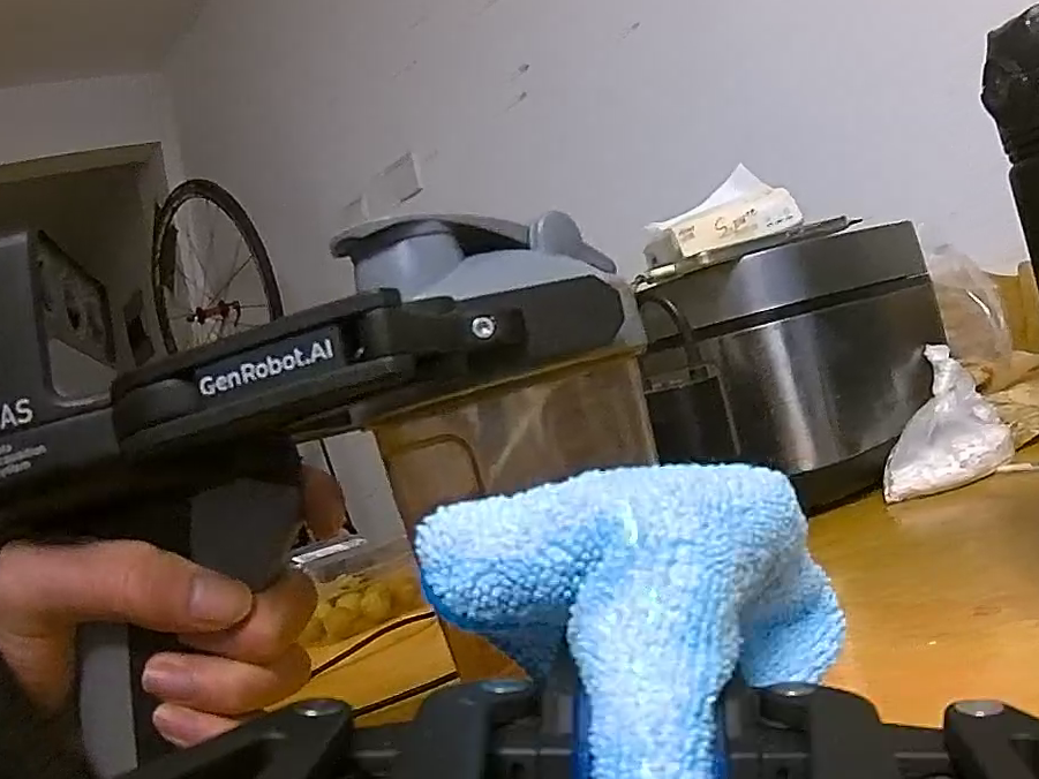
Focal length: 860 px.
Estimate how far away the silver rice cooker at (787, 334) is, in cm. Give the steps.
True size ~ 21.1 cm
Edges: (765, 238), (827, 506)
Size in pixels = sqrt((827 - 765)**2 + (506 - 238)**2) = 275 px
Distance = focal length * true size / size in pixels = 860 * 21.1 / 275 = 66.0 cm
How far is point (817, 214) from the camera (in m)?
1.14
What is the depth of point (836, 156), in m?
1.10
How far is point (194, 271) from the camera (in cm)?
244.3
